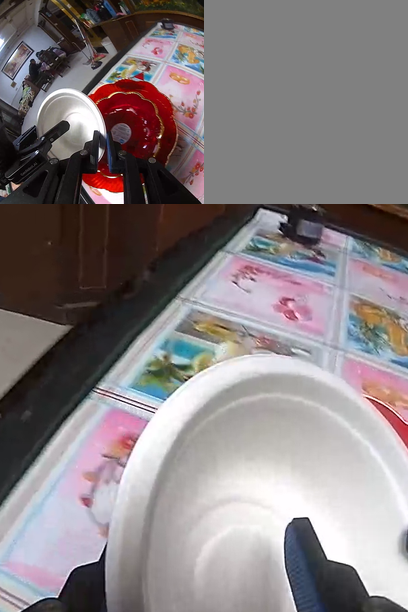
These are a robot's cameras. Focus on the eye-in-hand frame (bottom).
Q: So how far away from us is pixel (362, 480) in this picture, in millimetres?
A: approx. 150 mm
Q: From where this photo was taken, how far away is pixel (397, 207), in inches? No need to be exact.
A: approx. 44 in
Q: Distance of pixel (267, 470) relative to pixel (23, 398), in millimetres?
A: approx. 184 mm
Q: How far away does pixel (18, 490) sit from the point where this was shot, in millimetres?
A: approx. 208 mm
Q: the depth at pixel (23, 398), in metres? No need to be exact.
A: approx. 0.26 m
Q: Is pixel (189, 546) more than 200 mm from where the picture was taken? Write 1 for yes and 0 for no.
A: 0
